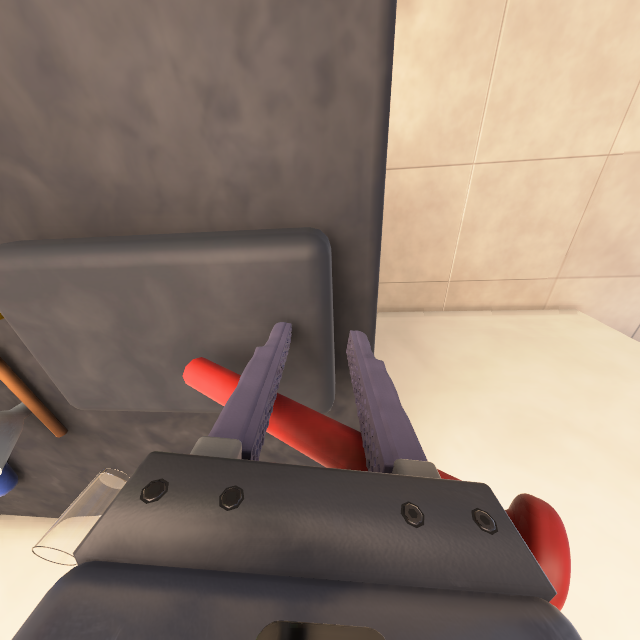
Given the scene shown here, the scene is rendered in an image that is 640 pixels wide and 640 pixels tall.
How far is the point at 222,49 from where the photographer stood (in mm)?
143

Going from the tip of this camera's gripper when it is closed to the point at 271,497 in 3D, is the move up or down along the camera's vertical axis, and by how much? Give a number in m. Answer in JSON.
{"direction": "down", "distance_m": 0.024}

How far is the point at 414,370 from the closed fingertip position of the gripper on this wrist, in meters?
0.739

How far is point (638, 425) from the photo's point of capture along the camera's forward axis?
59.9 cm

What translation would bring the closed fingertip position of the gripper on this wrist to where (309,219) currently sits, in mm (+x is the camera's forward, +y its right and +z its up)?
(16, -8, 88)

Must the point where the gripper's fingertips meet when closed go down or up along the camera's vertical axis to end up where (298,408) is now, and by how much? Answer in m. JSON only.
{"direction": "down", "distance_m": 0.031}

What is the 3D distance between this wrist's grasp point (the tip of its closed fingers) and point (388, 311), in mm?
1084

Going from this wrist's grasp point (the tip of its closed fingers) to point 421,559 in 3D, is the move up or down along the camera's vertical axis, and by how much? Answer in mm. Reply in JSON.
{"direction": "down", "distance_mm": 30}

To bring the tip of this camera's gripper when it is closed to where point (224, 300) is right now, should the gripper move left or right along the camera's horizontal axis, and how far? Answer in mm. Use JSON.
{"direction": "left", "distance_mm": 64}

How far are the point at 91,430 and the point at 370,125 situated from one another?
0.473 m

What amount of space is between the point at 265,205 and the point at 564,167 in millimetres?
1239

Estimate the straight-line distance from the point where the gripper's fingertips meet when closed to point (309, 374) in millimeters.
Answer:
39

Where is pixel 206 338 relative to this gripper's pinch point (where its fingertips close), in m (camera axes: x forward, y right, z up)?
(0.014, -0.084, -0.002)

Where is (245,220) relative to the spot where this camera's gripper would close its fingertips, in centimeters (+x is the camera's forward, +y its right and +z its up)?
(2.0, -5.7, 8.8)

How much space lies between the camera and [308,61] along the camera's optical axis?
0.142 m

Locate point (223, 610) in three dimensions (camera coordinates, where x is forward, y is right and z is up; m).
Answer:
(0.034, -0.014, -0.041)

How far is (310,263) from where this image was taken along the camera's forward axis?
150 millimetres

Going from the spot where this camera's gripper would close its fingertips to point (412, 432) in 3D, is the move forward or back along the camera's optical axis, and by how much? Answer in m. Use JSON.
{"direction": "back", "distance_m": 0.083}

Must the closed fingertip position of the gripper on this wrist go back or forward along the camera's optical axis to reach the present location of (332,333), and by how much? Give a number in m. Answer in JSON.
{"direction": "forward", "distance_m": 0.020}
